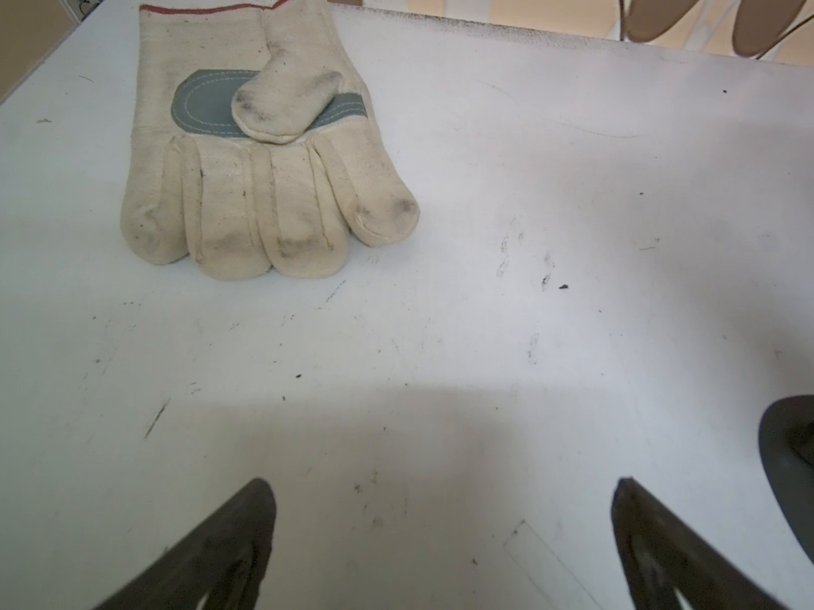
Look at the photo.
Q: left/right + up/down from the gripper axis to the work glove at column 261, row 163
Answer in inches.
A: left: 3.8 inches, up: 2.7 inches
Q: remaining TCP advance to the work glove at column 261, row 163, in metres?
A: roughly 0.128 metres
